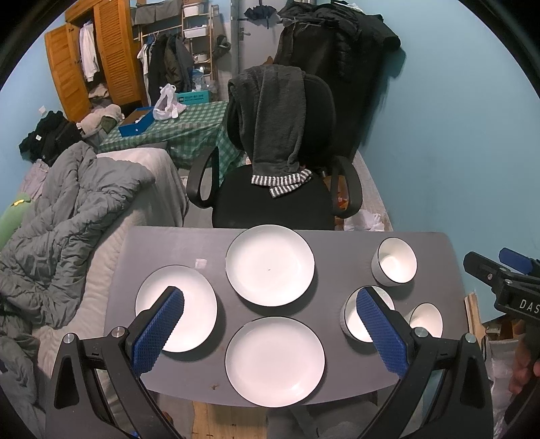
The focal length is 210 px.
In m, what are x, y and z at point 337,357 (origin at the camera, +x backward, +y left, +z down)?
(-0.328, -0.131, 0.250)

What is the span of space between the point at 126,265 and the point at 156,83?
1.949 metres

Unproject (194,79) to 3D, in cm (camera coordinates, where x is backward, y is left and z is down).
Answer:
(-148.8, 70.5, -138.5)

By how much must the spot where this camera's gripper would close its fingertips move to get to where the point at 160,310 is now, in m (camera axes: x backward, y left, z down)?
(0.049, 0.050, 0.004)

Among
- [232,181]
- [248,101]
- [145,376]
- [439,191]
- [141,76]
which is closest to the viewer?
[145,376]

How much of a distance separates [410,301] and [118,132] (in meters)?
2.115

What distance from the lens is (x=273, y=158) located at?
0.865 m

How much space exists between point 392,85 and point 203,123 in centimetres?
123.3

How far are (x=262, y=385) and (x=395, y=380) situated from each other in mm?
284

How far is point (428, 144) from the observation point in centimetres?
54.4

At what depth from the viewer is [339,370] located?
31.3 cm

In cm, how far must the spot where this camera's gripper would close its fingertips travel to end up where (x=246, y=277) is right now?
28.1

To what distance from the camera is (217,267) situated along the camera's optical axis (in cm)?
42.0

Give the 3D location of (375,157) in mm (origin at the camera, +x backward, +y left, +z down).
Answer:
(-941, -557, -365)

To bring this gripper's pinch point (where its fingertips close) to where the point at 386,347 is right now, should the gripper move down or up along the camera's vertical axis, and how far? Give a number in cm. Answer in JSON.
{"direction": "down", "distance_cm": 1.8}

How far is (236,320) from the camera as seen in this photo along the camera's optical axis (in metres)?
0.364

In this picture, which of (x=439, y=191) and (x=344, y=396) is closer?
(x=344, y=396)

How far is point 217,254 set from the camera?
1.430ft

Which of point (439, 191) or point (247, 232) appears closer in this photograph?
point (247, 232)

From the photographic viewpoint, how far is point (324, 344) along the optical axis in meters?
0.344

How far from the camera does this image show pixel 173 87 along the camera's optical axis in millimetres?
1348

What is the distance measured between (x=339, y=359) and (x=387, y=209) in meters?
0.784

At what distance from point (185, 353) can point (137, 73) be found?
2288 millimetres

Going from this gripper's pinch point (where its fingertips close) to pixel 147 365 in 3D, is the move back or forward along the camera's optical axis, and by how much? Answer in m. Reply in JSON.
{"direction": "back", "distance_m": 0.069}

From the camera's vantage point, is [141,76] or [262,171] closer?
[262,171]

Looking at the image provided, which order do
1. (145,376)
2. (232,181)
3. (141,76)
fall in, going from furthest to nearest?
1. (141,76)
2. (232,181)
3. (145,376)

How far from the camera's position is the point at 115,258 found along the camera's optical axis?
0.670m
